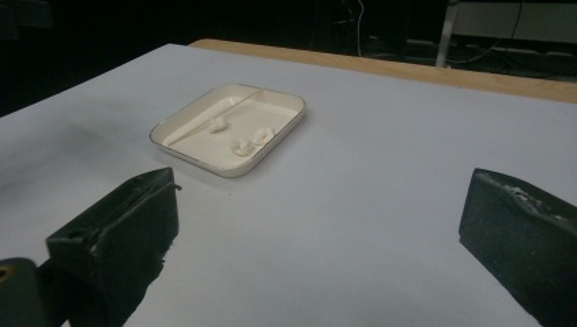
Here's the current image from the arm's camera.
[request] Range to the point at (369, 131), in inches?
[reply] 12.9 inches
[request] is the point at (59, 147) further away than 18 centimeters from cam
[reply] yep
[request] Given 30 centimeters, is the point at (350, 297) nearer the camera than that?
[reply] yep
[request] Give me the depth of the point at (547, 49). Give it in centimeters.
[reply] 160.6 centimeters
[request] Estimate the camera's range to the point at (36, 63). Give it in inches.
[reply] 24.1 inches
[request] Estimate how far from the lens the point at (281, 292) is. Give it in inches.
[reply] 8.0 inches
